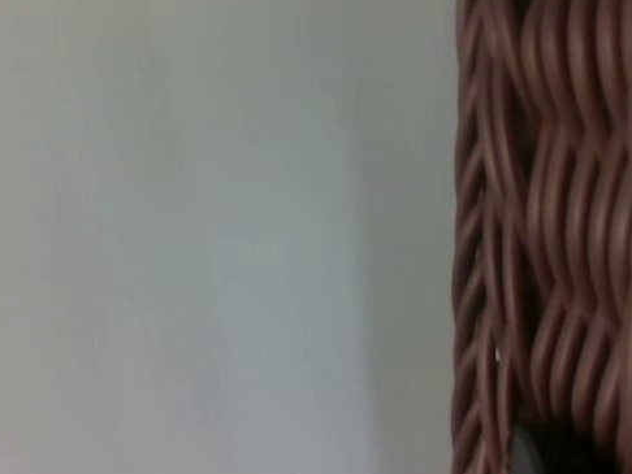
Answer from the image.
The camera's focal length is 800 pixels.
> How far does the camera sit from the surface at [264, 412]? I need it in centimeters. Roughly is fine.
26
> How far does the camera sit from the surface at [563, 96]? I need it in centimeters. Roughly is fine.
19
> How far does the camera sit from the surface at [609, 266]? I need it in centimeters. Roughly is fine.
18
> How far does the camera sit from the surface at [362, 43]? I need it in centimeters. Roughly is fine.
25
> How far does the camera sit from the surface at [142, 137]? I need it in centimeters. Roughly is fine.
24
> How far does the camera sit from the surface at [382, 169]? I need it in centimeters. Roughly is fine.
26
